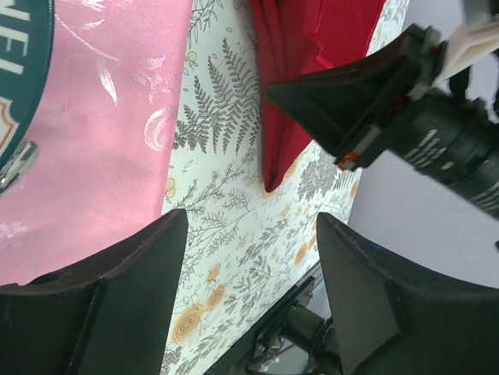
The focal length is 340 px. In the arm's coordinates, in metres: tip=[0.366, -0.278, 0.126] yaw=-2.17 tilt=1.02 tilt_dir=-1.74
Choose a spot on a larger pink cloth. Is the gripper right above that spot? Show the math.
Larger pink cloth: at (101, 129)
Spot straight below the gripper: (117, 163)
Error right in the image ≈ -0.004 m
Error up in the image ≈ 0.022 m
Image right, in the arm's axes = (cos(yaw), sin(yaw)) = (cos(-2.17), sin(-2.17)) = (-0.564, -0.826)
Image up, in the arm's axes = (-sin(yaw), cos(yaw)) = (0.826, -0.564)
Move = error right × image right + error up × image up = -0.004 × (-0.564, -0.826) + 0.022 × (0.826, -0.564) = (0.020, -0.009) m
Goal = tip + move = (0.366, -0.278) + (0.020, -0.009) = (0.386, -0.287) m
Distance to move = √(0.020² + (-0.009)²) = 0.022 m
Lined up (within 0.02 m)? 0.022 ≥ 0.02, so no
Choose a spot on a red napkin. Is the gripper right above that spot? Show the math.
Red napkin: at (316, 16)
Spot straight below the gripper: (117, 163)
Error right in the image ≈ 0.241 m
Error up in the image ≈ 0.065 m
Image right, in the arm's axes = (cos(yaw), sin(yaw)) = (cos(-2.17), sin(-2.17)) = (-0.564, -0.826)
Image up, in the arm's axes = (-sin(yaw), cos(yaw)) = (0.826, -0.564)
Move = error right × image right + error up × image up = 0.241 × (-0.564, -0.826) + 0.065 × (0.826, -0.564) = (-0.082, -0.236) m
Goal = tip + move = (0.366, -0.278) + (-0.082, -0.236) = (0.284, -0.514) m
Distance to move = √((-0.082)² + (-0.236)²) = 0.250 m
Lined up (within 0.02 m)? 0.250 ≥ 0.02, so no
